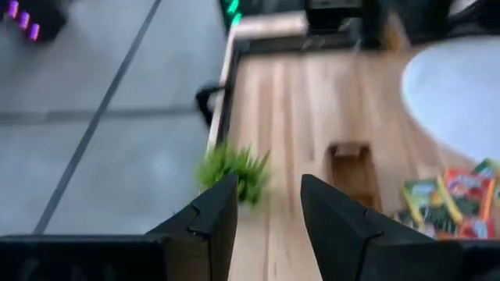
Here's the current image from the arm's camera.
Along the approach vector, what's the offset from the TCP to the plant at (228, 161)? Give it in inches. 9.1 in
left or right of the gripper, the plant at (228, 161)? Left
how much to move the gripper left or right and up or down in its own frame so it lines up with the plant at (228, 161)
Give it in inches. Left by 1.7 in and down by 3.6 in
